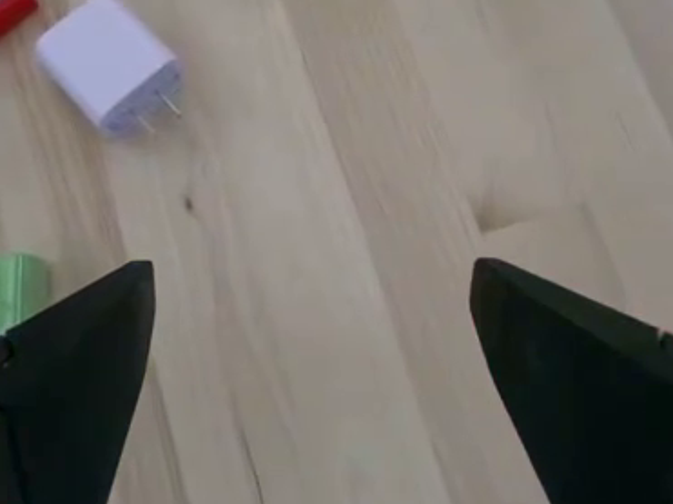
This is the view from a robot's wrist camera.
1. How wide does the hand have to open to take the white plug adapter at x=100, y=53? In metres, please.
0.049 metres
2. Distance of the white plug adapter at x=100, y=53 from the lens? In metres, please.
0.229 metres
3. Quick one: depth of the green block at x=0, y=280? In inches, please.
8.3 inches
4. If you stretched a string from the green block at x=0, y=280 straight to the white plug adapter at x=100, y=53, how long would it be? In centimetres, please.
9.2 centimetres
